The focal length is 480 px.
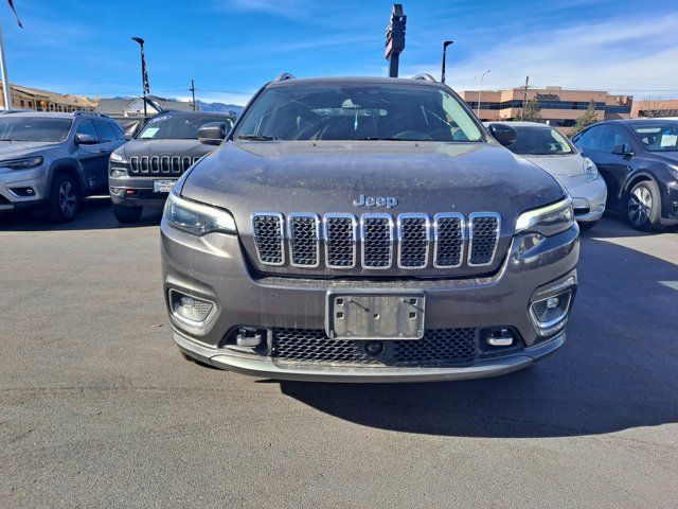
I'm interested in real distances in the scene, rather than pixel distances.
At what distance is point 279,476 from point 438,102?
2959 millimetres

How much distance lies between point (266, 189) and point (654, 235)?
702 centimetres

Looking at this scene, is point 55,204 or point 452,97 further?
point 55,204

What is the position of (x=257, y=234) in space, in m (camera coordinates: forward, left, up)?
(2.17, 0.36, 0.09)

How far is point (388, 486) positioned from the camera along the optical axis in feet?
6.68

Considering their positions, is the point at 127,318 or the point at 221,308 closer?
the point at 221,308

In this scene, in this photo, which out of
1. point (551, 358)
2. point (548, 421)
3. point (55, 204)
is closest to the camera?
point (548, 421)

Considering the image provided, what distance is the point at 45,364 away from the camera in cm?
302

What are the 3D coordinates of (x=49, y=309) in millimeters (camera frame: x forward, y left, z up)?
(3977, 2391, -450)

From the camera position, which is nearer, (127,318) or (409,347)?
(409,347)

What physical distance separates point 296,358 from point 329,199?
736 mm

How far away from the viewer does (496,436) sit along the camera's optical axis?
2379 mm

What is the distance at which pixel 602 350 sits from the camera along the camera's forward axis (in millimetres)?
3311

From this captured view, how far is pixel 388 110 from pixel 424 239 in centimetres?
182

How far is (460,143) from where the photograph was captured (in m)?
3.25

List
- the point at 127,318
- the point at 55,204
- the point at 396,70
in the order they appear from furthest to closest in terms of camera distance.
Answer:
the point at 396,70 > the point at 55,204 > the point at 127,318

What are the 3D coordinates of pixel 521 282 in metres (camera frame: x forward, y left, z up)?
(2.18, -0.83, -0.13)

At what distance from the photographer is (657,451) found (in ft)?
7.44

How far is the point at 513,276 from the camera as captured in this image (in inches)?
85.7

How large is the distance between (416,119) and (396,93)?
40cm

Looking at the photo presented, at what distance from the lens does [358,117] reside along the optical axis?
3576 mm

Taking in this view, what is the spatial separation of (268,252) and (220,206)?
327mm

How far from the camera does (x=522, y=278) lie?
86.2 inches
